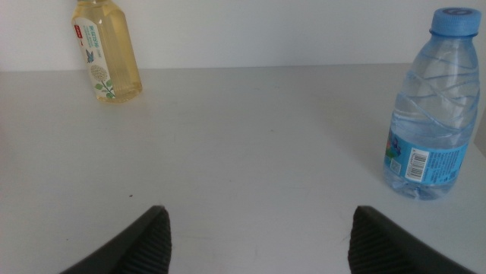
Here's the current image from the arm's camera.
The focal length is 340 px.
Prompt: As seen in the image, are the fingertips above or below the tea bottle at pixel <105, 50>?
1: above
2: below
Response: 2

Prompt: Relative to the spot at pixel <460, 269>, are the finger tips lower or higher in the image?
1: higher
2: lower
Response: 1

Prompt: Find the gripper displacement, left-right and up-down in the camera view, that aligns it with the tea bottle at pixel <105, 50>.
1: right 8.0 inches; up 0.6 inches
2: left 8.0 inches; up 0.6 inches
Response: 2

